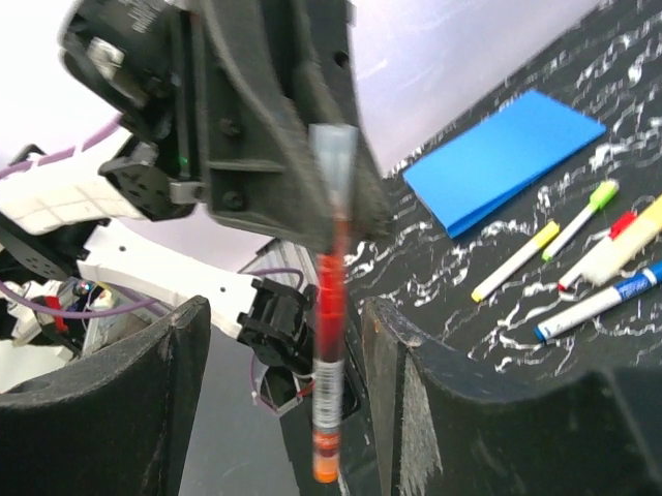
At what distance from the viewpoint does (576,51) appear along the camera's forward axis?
0.681 meters

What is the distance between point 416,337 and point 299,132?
77 millimetres

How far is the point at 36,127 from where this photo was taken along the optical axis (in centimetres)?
61.9

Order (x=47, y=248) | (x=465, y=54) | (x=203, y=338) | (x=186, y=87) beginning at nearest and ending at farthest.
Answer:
(x=203, y=338)
(x=186, y=87)
(x=47, y=248)
(x=465, y=54)

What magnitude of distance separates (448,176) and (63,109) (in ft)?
1.827

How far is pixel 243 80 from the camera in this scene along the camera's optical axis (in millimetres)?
154

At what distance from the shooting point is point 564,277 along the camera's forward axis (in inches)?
18.52

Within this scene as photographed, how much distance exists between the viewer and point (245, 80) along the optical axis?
0.154m

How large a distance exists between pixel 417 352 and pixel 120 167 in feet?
0.911

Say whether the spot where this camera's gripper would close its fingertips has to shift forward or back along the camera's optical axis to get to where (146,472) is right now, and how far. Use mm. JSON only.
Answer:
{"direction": "back", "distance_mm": 65}

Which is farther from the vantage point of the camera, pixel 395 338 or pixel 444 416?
pixel 395 338

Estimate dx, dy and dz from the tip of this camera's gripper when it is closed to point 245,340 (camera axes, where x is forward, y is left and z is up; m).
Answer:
(0.373, 0.085, -0.090)

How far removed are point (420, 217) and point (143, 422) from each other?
609mm

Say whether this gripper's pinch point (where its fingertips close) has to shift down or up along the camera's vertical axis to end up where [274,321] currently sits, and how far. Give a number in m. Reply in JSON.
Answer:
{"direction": "down", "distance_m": 0.065}

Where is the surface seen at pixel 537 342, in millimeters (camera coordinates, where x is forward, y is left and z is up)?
(454, -204, -94)

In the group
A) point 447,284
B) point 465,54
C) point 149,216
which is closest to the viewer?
point 149,216

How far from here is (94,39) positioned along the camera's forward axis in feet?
0.727

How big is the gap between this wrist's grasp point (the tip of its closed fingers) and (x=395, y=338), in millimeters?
56

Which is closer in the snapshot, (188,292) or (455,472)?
(455,472)

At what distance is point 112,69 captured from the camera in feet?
0.761

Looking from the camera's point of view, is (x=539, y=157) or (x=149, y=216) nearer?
(x=149, y=216)

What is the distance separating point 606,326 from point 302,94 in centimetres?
39.2

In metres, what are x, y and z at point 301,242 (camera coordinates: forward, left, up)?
(0.145, 0.010, 0.002)

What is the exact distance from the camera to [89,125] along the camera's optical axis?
637 millimetres

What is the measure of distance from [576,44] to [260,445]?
736 millimetres

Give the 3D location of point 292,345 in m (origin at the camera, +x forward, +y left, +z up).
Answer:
(0.512, 0.045, -0.112)

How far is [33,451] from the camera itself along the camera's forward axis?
4.9 cm
